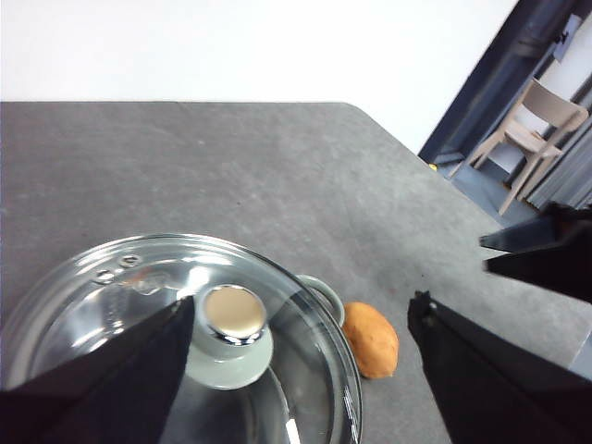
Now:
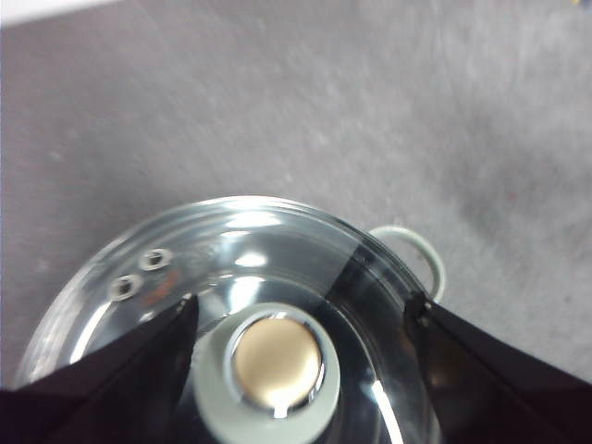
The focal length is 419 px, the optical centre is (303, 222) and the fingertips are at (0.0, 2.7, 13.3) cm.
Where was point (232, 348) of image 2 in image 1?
[203, 301]
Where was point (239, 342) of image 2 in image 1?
[208, 298]
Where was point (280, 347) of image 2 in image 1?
[238, 305]
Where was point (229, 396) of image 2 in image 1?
[202, 331]
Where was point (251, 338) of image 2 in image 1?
[216, 296]
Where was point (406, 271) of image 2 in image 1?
[323, 307]
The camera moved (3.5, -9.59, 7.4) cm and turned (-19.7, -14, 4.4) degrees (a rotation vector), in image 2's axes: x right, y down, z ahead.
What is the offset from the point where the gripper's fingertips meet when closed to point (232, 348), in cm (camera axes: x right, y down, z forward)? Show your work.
In image 1: (203, 301)
Lens distortion: small
Corrected for the turn = (203, 301) rotated by (19.7, 14, -4.4) degrees = (309, 158)
Disparity in y = 158 - 348 = -190 px
Pixels from centre = 158 - 222 = -64 px
Depth = (focal length * move down - pixels from centre * move ahead) / disparity = (419 * (-9.59) - (-64) * 7.4) / (-190) = (-4018.21 - (-473.6)) / (-190) = -3544.61 / (-190) = 18.7 cm
Right of the camera = (x - centre x) * depth / focal length = (232 - 303) * 18.7 / 419 = -3.2 cm
Down from the camera = (y - centre y) * depth / focal length = (348 - 222) * 18.7 / 419 = 5.6 cm
From the fingertips = (right, down, depth) - fingertips = (-3.2, 5.6, 18.7) - (0.0, 2.7, 13.3) = (-3.2, 2.9, 5.4) cm
Between the fingers? no
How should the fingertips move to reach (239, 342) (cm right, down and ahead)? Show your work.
In image 1: (208, 298)
Lens distortion: small
Corrected for the turn = (208, 298) rotated by (19.7, 14, -4.4) degrees = (313, 155)
Disparity in y = 155 - 342 = -187 px
Pixels from centre = 155 - 222 = -67 px
Depth = (focal length * move down - pixels from centre * move ahead) / disparity = (419 * (-9.59) - (-67) * 7.4) / (-187) = (-4018.21 - (-495.8)) / (-187) = -3522.41 / (-187) = 18.8 cm
Right of the camera = (x - centre x) * depth / focal length = (239 - 303) * 18.8 / 419 = -2.9 cm
Down from the camera = (y - centre y) * depth / focal length = (342 - 222) * 18.8 / 419 = 5.4 cm
From the fingertips = (right, down, depth) - fingertips = (-2.9, 5.4, 18.8) - (0.0, 2.7, 13.3) = (-2.9, 2.7, 5.5) cm
Between the fingers? no
